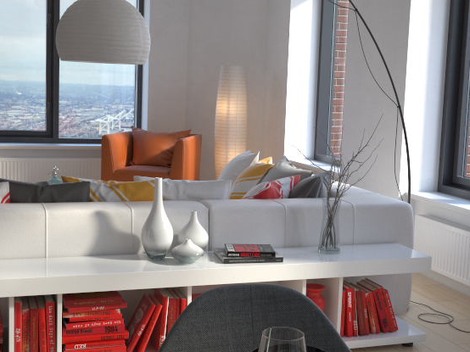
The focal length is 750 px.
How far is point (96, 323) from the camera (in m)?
3.514
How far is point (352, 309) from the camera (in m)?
3.959
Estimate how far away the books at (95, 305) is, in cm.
351.9
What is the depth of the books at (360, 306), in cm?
400.9
